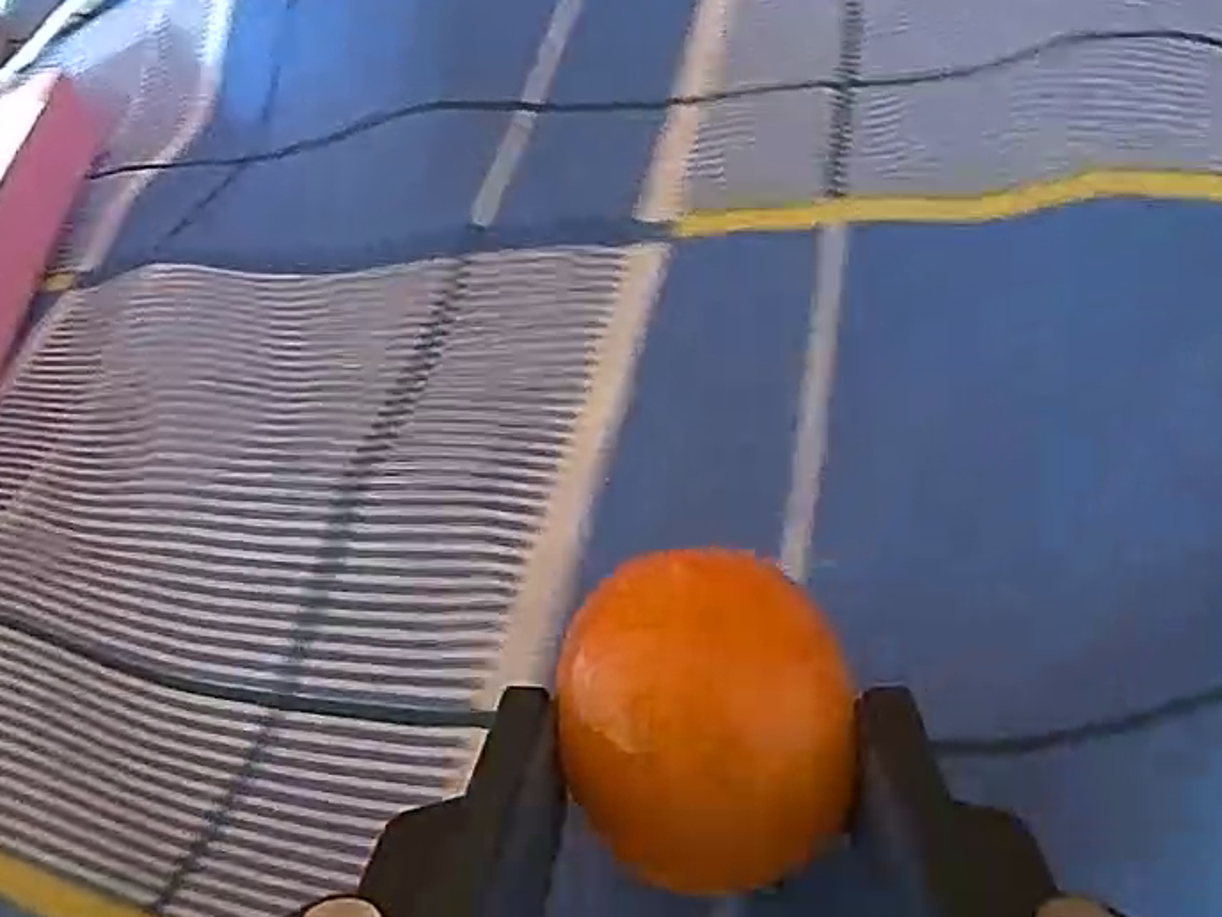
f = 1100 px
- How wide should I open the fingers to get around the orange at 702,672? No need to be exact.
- about 3 centimetres
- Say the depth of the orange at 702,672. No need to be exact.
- about 11 centimetres
